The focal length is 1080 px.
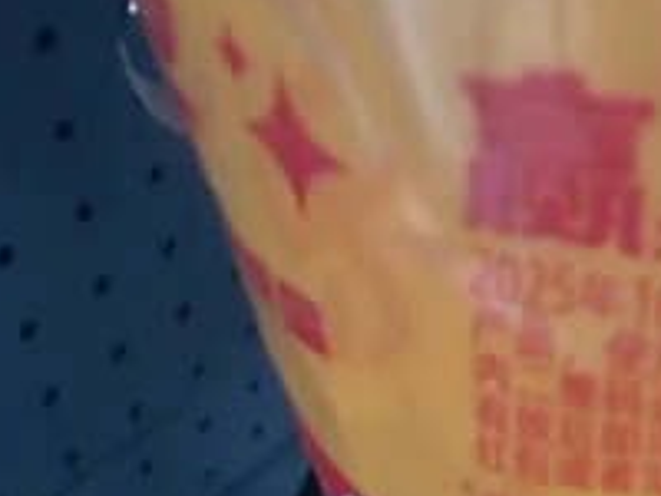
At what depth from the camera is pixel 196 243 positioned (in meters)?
0.339

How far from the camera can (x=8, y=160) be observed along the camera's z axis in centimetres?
28.1

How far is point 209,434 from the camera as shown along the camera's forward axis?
0.374m

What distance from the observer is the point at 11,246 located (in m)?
0.289

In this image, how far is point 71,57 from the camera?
0.936ft

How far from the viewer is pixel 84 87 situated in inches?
11.48

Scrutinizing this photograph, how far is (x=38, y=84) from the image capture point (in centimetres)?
28.1

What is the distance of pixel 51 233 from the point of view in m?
0.297
